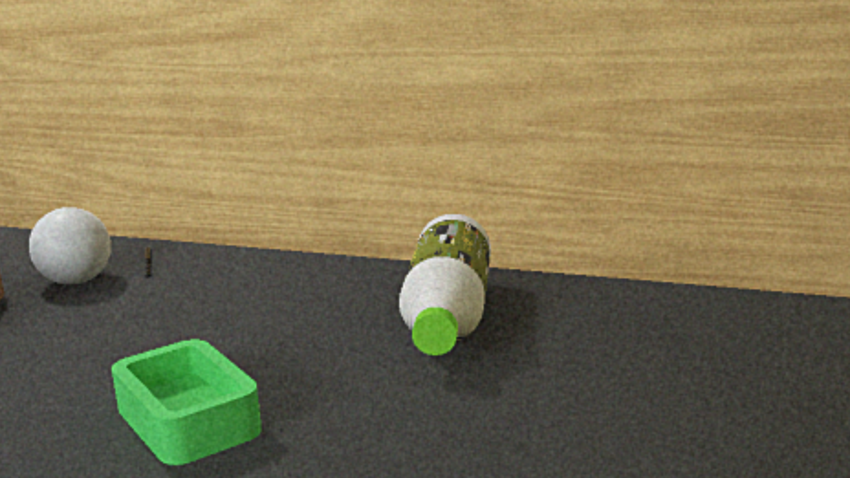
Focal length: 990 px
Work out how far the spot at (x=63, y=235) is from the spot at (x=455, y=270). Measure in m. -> 0.350 meters.
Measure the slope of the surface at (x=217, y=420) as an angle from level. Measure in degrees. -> 90°.
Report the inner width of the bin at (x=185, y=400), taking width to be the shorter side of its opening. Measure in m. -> 0.047 meters.
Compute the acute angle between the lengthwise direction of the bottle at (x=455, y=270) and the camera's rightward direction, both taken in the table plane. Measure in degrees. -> 84°.
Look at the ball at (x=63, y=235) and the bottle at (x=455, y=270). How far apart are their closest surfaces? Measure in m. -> 0.271 meters.
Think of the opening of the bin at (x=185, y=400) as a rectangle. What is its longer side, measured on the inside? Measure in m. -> 0.081 meters.
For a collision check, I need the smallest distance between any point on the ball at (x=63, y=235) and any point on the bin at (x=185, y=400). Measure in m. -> 0.213 meters.
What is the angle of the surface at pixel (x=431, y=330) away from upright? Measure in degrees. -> 0°.
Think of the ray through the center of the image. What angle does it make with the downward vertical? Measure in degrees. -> 71°.
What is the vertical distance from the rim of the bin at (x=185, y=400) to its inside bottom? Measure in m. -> 0.022 meters.
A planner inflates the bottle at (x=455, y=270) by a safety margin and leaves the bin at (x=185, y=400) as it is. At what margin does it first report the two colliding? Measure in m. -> 0.112 meters.
